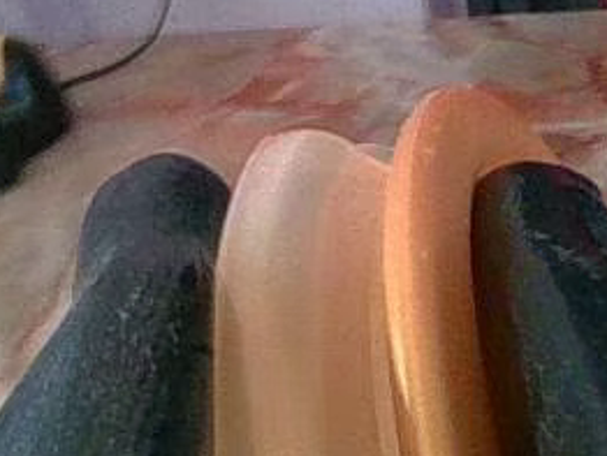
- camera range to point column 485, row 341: 0.078 m
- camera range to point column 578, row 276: 0.074 m
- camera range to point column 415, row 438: 0.074 m
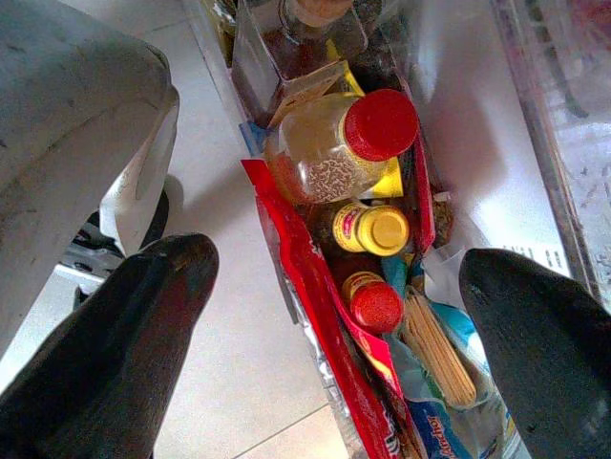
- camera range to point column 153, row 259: 0.075 m
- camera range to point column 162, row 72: 0.213 m
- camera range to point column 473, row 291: 0.096 m
